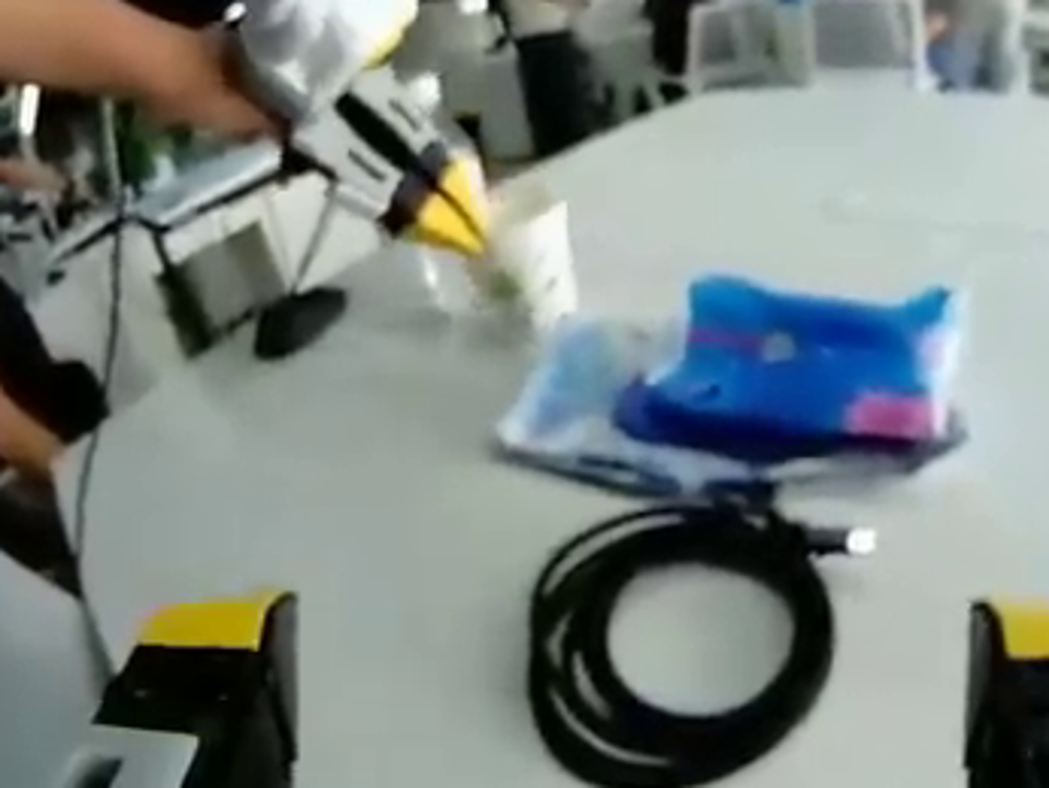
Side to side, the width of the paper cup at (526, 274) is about 6.1 centimetres.
